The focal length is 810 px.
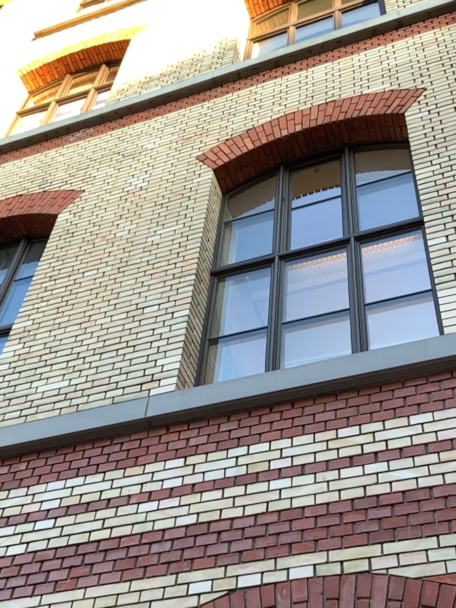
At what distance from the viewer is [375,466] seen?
4.08 metres

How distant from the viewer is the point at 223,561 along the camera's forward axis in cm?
394

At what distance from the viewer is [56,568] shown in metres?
4.29

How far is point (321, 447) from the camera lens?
169 inches

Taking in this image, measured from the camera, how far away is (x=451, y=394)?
168 inches

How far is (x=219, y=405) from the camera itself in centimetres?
481

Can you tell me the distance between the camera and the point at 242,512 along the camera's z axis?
4.16m

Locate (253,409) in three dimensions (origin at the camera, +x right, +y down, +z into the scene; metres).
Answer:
(0.15, 0.62, 4.71)

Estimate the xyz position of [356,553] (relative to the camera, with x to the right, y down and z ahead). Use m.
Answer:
(0.60, 1.17, 3.71)

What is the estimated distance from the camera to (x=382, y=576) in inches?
140

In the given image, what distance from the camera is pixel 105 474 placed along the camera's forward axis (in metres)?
4.74
